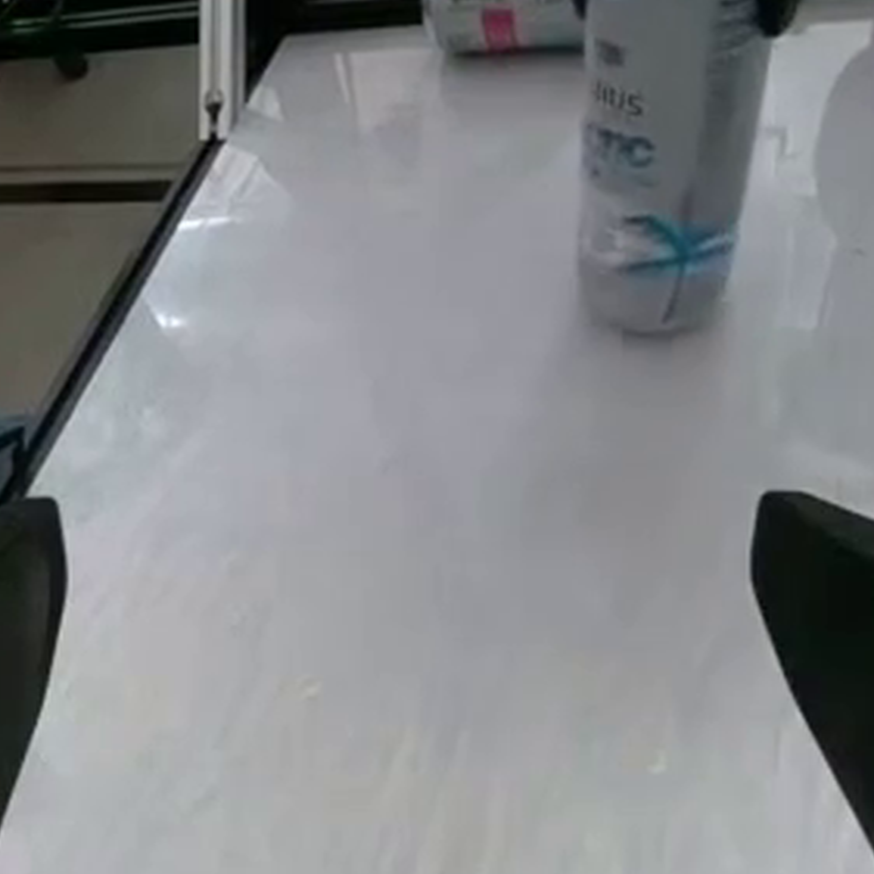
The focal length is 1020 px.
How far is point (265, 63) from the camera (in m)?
0.616
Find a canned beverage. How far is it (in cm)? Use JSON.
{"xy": [499, 10], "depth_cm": 51.0}
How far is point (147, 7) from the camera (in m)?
0.669
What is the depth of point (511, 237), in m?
0.452
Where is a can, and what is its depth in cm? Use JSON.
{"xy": [679, 51], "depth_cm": 29.6}
